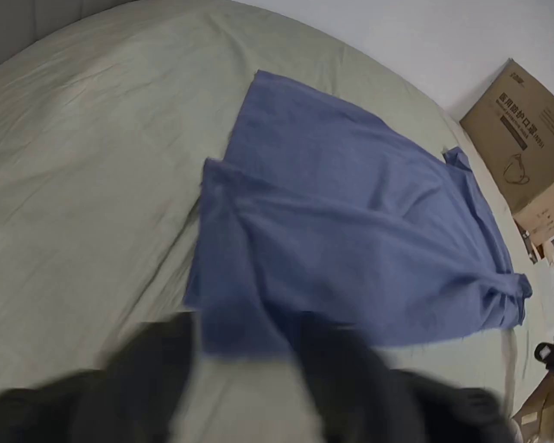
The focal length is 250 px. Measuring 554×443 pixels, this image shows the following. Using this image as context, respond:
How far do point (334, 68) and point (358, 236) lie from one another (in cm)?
45.0

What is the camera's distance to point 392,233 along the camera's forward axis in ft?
0.83

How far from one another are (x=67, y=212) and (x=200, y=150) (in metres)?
0.13

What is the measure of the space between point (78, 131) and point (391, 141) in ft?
1.46

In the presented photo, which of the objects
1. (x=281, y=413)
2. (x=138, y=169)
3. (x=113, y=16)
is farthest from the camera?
(x=113, y=16)

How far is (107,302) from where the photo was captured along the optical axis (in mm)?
120

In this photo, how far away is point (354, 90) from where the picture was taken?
453 millimetres

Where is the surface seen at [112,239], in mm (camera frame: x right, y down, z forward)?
(-110, 13, 140)

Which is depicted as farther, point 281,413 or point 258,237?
point 258,237

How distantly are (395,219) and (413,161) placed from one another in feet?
0.63

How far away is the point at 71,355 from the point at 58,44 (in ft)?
1.54

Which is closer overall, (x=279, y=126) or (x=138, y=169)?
(x=138, y=169)

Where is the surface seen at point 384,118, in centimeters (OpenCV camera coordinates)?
(21.8, -20.1, 43.6)

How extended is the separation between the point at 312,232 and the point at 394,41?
1.03 m

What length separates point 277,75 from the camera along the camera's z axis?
1.133 ft

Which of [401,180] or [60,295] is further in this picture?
[401,180]

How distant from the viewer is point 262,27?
1.665 feet

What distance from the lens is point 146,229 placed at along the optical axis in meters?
0.15

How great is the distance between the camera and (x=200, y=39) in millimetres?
345

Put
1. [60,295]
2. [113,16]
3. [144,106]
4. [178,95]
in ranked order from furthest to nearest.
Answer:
[113,16]
[178,95]
[144,106]
[60,295]

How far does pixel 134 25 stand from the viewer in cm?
31.6

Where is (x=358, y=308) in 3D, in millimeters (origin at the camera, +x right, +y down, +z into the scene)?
(65, 68, 180)

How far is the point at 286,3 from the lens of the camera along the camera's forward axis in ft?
2.22
